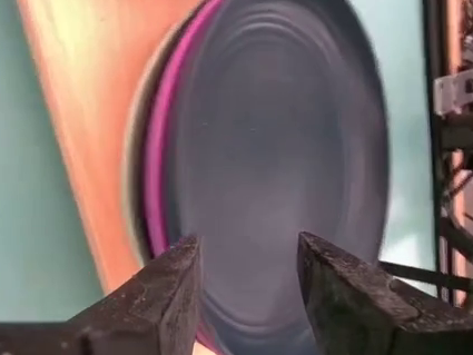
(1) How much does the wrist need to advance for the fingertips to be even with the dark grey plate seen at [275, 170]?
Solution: Roughly 9.6cm.
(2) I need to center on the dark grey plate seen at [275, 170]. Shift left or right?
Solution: Right.
